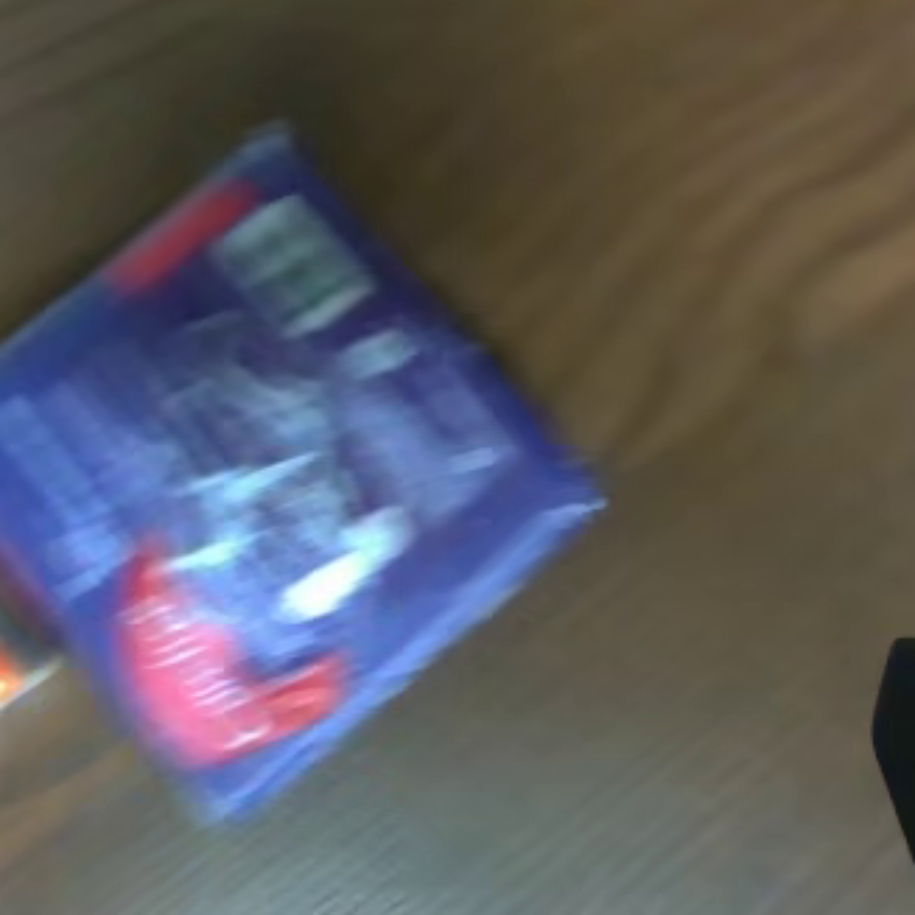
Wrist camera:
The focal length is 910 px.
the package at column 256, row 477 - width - 12 centimeters.
